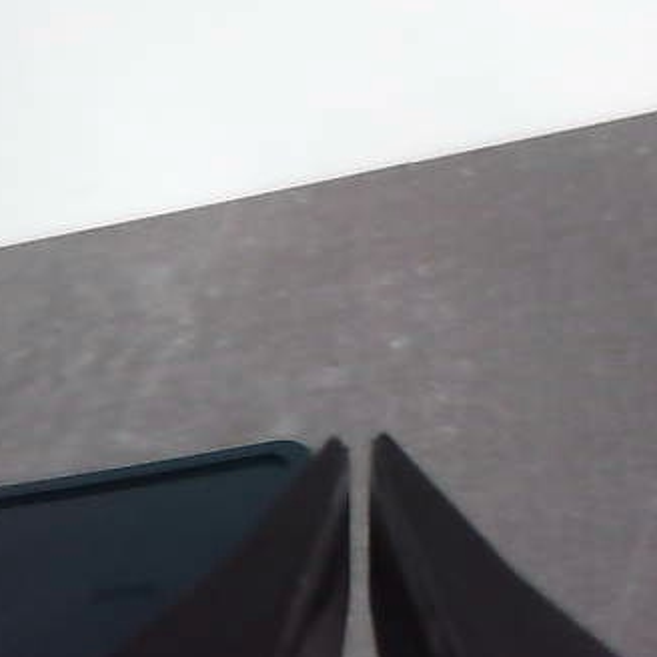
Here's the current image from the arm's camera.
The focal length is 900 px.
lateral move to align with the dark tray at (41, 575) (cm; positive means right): -14.7
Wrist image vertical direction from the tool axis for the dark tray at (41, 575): down
